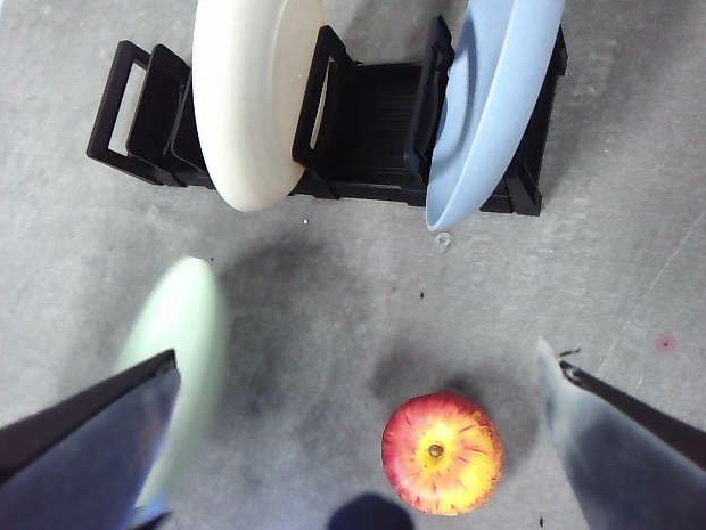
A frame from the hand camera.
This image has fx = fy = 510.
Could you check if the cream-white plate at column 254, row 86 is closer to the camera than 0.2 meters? no
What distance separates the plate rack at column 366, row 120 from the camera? 0.432 meters
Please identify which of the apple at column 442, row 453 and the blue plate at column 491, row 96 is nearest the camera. the blue plate
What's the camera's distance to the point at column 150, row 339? 0.487 meters
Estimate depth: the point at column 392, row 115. 0.423 meters
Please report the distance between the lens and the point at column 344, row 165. 0.428 meters
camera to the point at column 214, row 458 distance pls 0.438 meters
